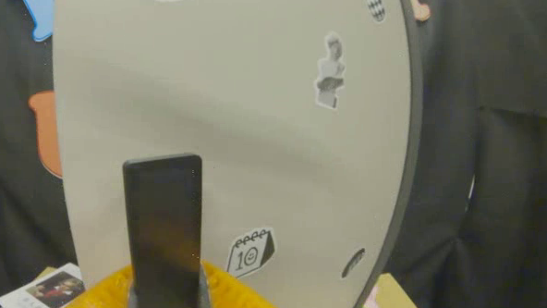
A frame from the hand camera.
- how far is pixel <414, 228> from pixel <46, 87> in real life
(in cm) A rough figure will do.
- Approx. 140 centimetres.
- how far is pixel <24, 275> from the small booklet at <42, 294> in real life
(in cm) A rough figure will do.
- Approx. 46 centimetres.
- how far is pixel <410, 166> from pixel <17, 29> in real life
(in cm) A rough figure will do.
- Approx. 109 centimetres.
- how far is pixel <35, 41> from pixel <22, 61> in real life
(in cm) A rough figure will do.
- Approx. 9 centimetres.
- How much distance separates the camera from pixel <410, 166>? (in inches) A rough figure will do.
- Approx. 14 inches.
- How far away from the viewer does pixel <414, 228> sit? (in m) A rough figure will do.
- Approx. 1.08 metres.
